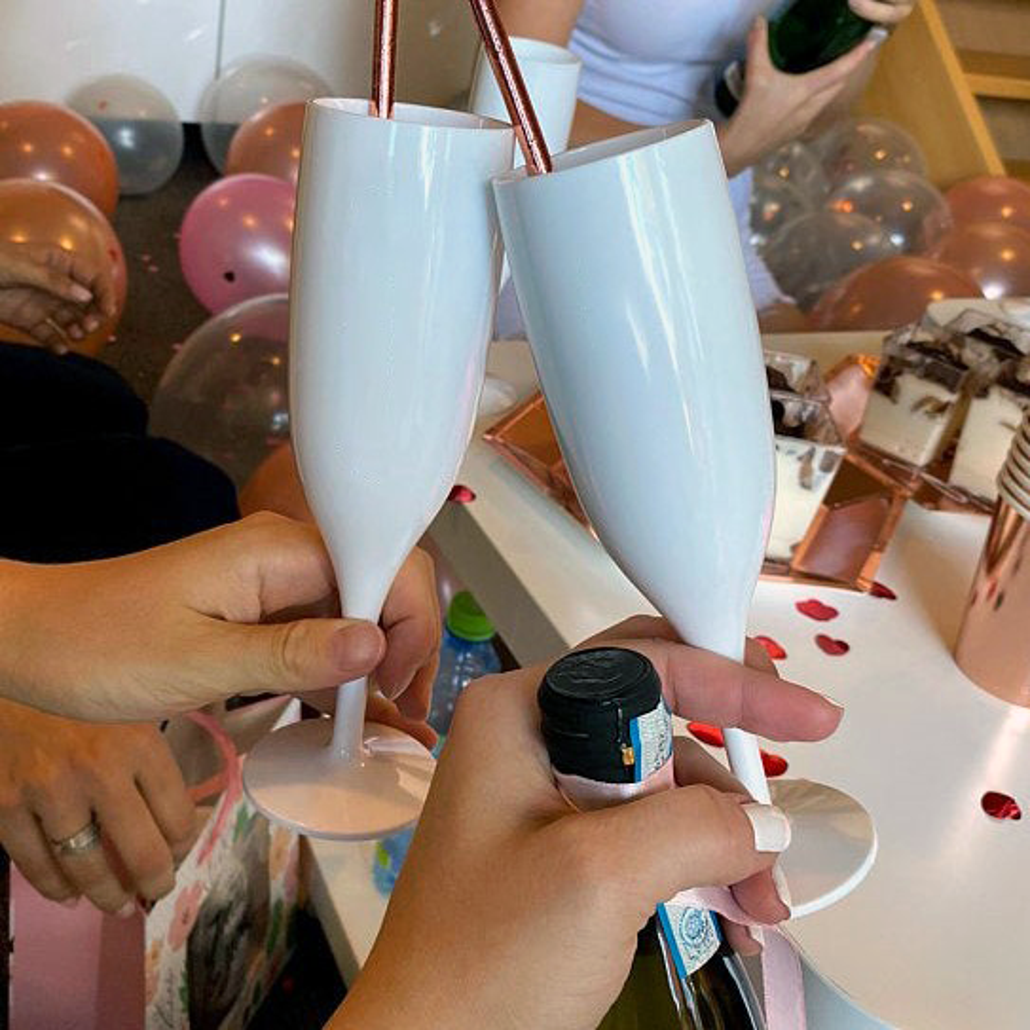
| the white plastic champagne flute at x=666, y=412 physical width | 6.1 centimeters. |
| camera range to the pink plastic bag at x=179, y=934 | 85.5 centimeters. |
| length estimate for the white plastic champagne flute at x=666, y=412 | 23.5 centimeters. |
